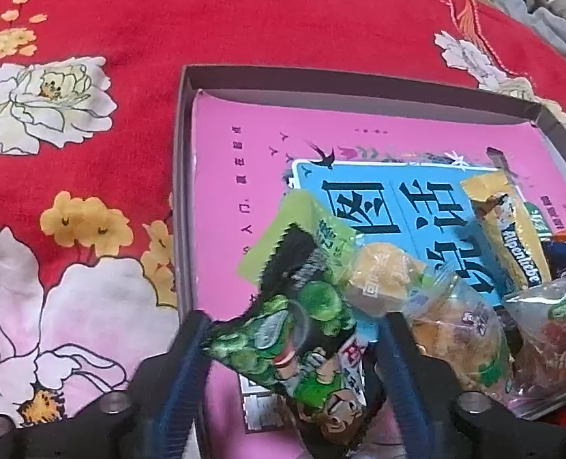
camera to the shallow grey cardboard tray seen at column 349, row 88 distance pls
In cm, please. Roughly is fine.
The depth is 27 cm.
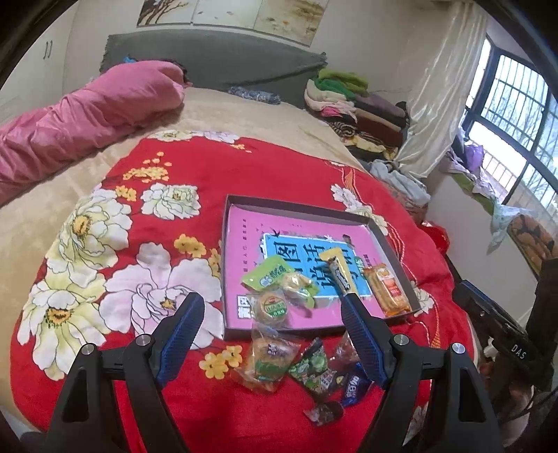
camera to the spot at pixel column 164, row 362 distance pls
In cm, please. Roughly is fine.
The depth is 6 cm.
